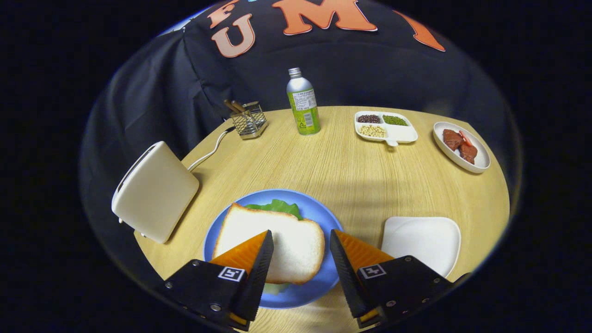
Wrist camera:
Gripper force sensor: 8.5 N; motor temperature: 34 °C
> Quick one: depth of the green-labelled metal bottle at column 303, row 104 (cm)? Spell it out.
thirty-one centimetres
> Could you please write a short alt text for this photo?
A robot gripper reaches toward sliced bread and greens on a plate, with other food and items around the table.
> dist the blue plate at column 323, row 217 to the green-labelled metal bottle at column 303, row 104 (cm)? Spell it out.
twenty-eight centimetres
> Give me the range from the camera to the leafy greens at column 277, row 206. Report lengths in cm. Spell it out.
twenty-one centimetres
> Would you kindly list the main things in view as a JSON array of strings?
["gripper fingers", "blue plate", "slice of bread", "leafy greens", "toaster", "wire basket", "bottle", "divided dish with food", "bowl of reddish-brown food", "empty white plate", "wooden table", "dark cloth", "orange letters"]
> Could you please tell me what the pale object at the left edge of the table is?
A white toaster
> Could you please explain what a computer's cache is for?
A cache keeps frequently used data close at hand so that the computer can get to it faster.
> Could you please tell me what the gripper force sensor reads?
8.5 N
